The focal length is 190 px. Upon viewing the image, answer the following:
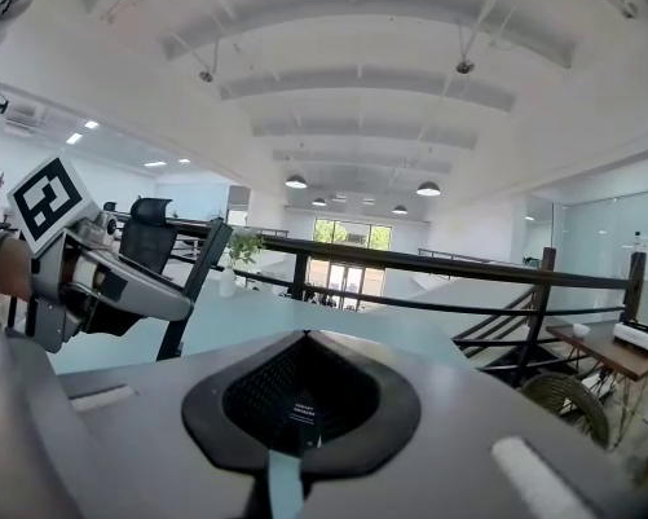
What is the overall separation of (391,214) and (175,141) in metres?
6.259

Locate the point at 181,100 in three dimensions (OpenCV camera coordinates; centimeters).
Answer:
(-258.3, -289.0, 234.5)

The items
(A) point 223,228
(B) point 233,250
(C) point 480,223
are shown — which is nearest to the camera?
(A) point 223,228

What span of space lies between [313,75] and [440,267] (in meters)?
3.666

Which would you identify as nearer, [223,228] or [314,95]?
[223,228]

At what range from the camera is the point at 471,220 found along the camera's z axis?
3.911 meters

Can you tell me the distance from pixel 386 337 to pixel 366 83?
3.709 metres

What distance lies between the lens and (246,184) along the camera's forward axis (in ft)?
16.653

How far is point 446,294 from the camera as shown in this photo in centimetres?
213.7

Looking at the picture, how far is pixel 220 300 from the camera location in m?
0.704

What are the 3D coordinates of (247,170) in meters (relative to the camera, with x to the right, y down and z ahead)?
(-2.123, -2.488, 4.859)

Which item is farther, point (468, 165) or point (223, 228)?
point (468, 165)

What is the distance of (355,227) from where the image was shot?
252.58 inches

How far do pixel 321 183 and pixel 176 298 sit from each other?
653.5cm

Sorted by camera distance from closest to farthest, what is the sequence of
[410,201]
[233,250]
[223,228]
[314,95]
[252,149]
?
[223,228] → [233,250] → [314,95] → [252,149] → [410,201]

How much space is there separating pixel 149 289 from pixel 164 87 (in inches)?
167.09

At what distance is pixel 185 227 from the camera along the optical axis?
3.206 feet

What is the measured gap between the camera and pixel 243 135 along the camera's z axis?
4150 mm

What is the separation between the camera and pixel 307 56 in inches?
82.01

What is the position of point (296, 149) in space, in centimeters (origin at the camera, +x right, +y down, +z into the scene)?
(-74.1, -313.3, 500.9)

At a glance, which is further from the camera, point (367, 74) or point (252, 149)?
point (252, 149)

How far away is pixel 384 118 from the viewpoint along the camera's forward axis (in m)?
3.443

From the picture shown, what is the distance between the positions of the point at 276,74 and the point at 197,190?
399.1cm
